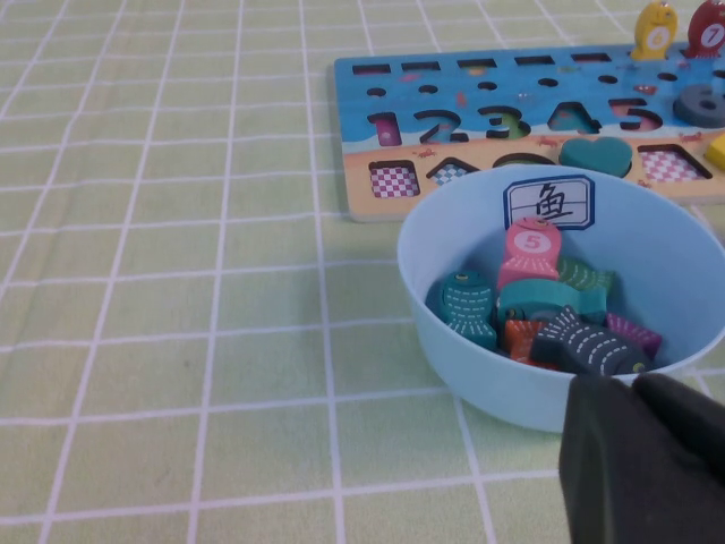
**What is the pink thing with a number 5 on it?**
A toy fish

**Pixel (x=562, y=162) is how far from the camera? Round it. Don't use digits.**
thirty-eight centimetres

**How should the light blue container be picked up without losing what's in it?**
Grip it firmly by the rim and keep it level so the toys inside don't spill out.

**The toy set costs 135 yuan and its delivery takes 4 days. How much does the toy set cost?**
135 yuan

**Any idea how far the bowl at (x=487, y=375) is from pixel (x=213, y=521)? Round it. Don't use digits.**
ten centimetres

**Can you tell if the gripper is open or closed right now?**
I can't tell for sure, because only a dark part of it shows at the lower right edge.

